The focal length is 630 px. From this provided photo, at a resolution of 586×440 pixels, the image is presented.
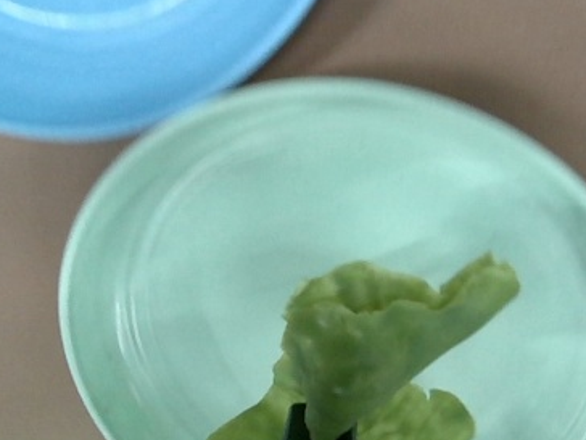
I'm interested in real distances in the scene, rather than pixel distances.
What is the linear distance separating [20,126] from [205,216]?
0.063 metres

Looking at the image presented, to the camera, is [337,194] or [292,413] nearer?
[292,413]

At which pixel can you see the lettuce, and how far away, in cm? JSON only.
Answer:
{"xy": [369, 360], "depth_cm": 14.2}

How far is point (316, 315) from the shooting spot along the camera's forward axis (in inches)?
5.62

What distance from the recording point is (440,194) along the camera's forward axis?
19.4 centimetres

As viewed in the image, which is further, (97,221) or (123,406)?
(123,406)

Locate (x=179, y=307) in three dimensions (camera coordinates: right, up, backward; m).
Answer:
(-0.041, -0.032, -0.239)

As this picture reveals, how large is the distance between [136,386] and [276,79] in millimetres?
134

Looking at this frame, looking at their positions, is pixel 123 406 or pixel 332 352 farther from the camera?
pixel 123 406

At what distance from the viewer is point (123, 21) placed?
0.648 ft

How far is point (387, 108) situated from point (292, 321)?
0.075 m

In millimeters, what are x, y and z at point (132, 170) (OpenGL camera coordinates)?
(-50, 16, -205)

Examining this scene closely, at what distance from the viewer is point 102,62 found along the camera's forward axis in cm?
20.1

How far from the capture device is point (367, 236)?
0.678 feet

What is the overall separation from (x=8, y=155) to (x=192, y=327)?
0.303 ft

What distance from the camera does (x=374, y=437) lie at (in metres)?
0.151

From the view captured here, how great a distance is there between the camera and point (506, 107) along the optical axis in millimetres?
183

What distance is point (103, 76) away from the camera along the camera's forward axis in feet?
0.658
